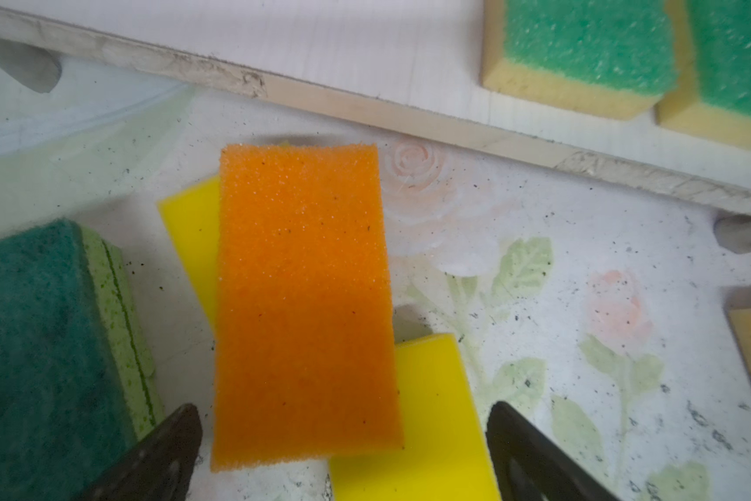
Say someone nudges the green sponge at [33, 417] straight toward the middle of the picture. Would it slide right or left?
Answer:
Right.
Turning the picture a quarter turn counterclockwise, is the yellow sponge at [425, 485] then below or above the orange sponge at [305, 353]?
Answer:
Above.
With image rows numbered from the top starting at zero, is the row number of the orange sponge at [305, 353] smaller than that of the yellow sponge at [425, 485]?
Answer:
Yes.
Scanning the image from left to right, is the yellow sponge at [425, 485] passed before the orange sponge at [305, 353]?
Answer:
No.
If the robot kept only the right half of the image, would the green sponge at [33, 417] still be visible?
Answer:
No.
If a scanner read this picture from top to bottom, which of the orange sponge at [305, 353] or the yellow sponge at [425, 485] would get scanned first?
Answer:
The orange sponge.
